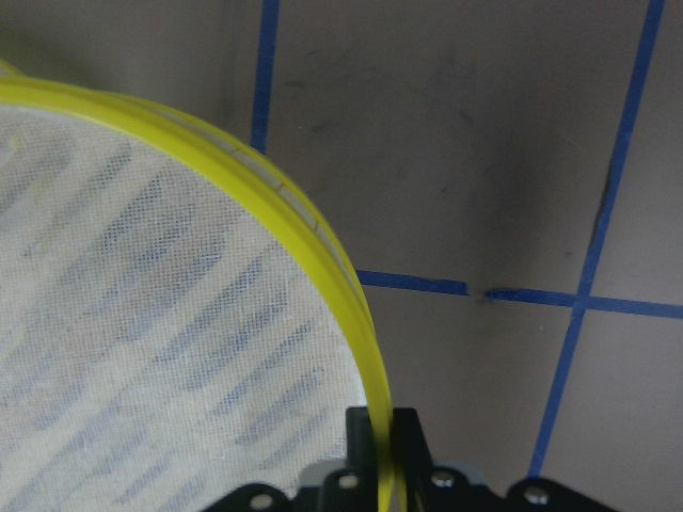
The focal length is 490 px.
How far is the surface at (105, 432) from me, looking through this camera in inches? Number only.

7.0

For this image, determine the depth of the surface at (66, 328). Answer in inches. Number only.

6.7

How far away from the viewer does the surface at (5, 448) sit in inches? Number only.

7.0

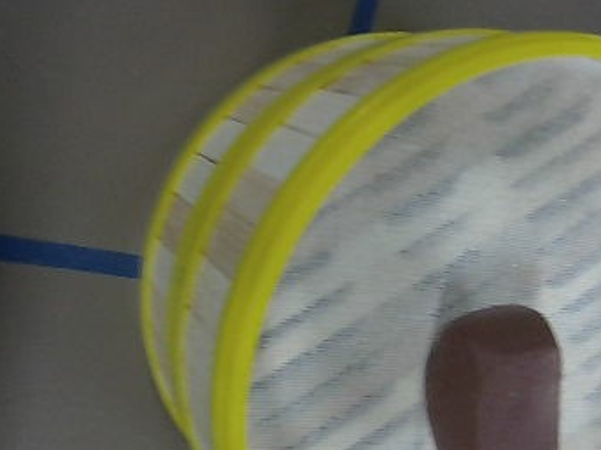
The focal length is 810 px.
How far is the surface at (374, 317) from me, looking through this camera in inches? Number only.

11.0

For this image, determine the depth of the surface at (500, 16). Answer in inches. Number only.

14.5

How far away from the viewer does the surface at (284, 207) sit in inches? Number only.

8.8

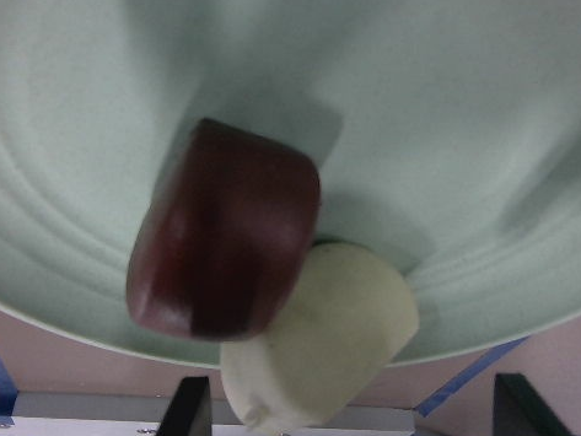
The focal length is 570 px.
How far is the surface at (498, 159) from me, looking through this camera in inches? Number only.

5.9

For this image, determine the depth of the surface at (326, 415). Answer in inches. Number only.

6.0

How far away from the viewer does the surface at (71, 136) sit in inches? Number only.

5.5

